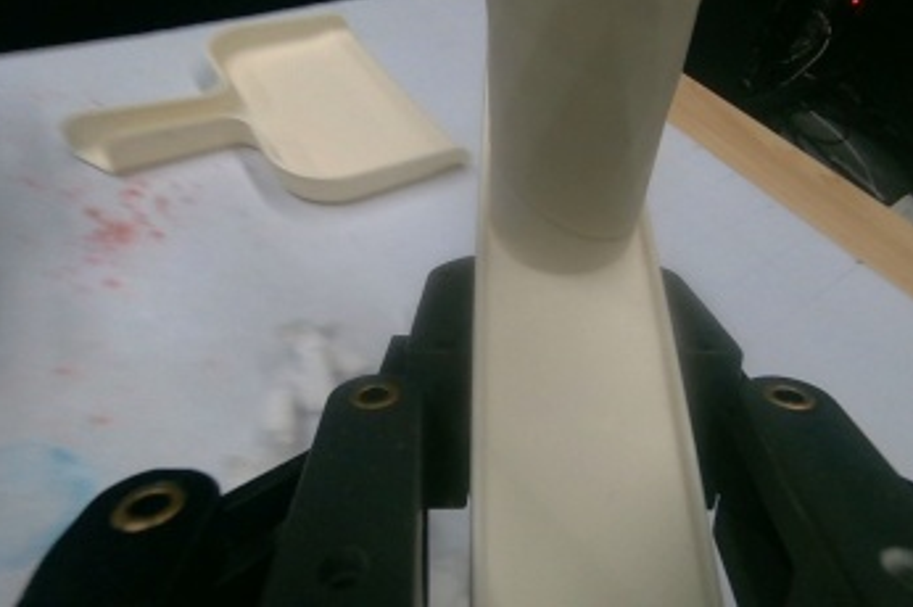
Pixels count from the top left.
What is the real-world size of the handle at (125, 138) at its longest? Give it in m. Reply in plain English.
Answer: Physically, the handle at (125, 138) is about 0.083 m in length.
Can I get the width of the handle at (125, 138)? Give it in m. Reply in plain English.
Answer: A gripper closing on the handle at (125, 138) needs an opening of about 0.032 m.
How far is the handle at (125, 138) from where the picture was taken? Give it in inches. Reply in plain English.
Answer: The distance from the camera to the handle at (125, 138) is 11.2 in.
